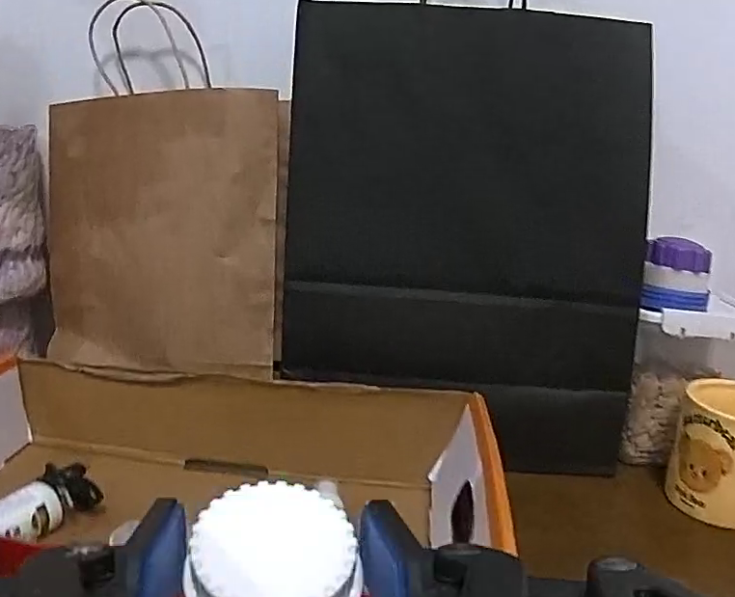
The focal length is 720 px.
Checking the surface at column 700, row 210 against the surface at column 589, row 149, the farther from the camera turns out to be the surface at column 700, row 210.
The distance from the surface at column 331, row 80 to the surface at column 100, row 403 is 27.7 centimeters.
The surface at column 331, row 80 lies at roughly 47.8 centimeters from the camera.
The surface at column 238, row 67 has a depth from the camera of 58.2 centimeters.
